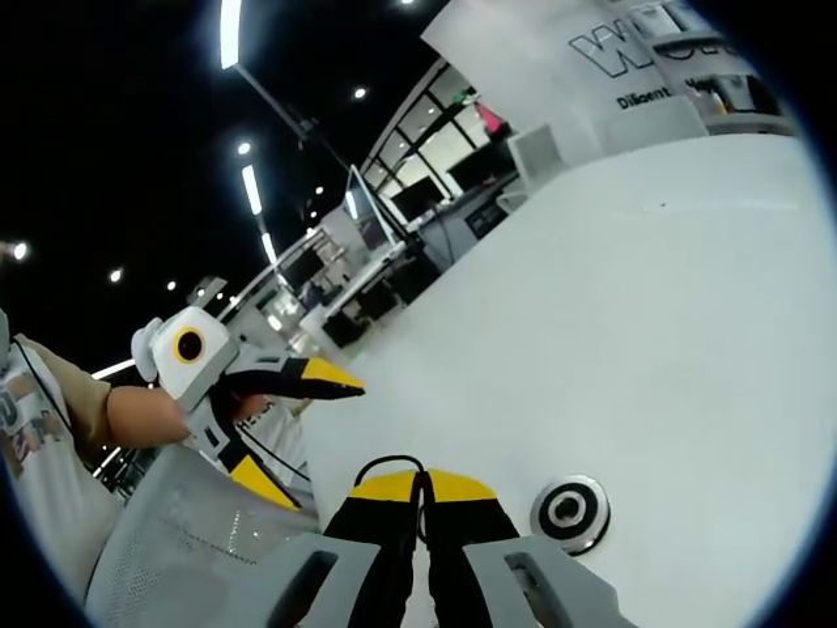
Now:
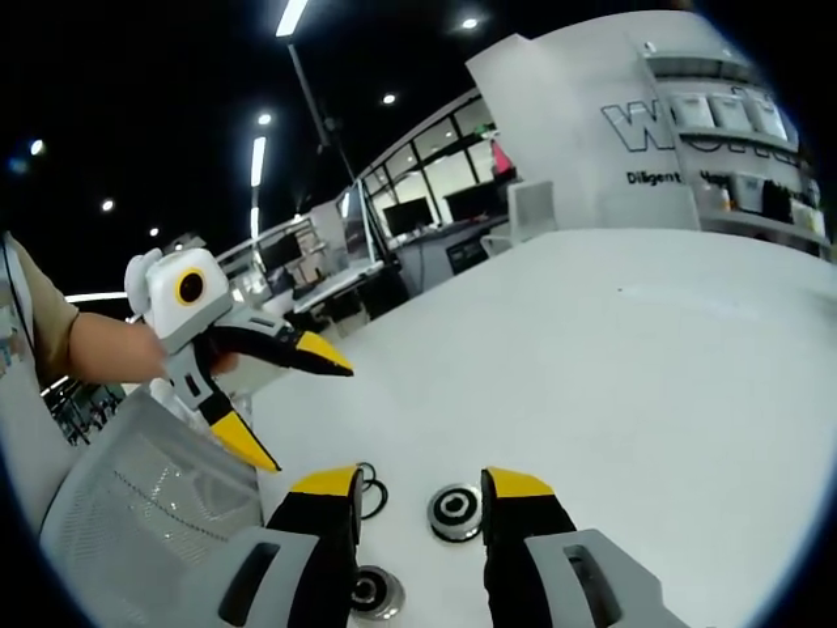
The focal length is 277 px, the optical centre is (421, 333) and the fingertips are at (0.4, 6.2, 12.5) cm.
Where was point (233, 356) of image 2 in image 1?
[255, 398]
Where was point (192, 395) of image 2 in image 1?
[212, 446]
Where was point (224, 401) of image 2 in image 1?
[241, 446]
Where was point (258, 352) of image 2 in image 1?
[273, 389]
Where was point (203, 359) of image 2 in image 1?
[222, 408]
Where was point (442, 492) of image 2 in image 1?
[547, 493]
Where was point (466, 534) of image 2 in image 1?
[585, 545]
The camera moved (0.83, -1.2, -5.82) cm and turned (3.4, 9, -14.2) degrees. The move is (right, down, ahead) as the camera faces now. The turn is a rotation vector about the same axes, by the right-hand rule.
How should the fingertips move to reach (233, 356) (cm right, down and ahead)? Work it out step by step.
Match in image 1: (255, 398)
Lens distortion: too large to triangulate
Depth by eye ≈ 21.7 cm
Right of the camera ≈ -17.7 cm
Down from the camera ≈ 2.2 cm
From the fingertips = (right, down, depth) − fingertips = (-17.7, 2.2, 21.7) − (0.4, 6.2, 12.5) = (-18.1, -4.0, 9.2) cm
Between the fingers? no
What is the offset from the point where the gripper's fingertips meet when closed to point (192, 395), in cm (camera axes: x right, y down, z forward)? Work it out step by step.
Match in image 1: (212, 446)
Lens distortion: too large to triangulate
Depth by eye ≈ 13.8 cm
Right of the camera ≈ -15.7 cm
Down from the camera ≈ 4.3 cm
From the fingertips = (right, down, depth) − fingertips = (-15.7, 4.3, 13.8) − (0.4, 6.2, 12.5) = (-16.1, -1.9, 1.3) cm
Between the fingers? no
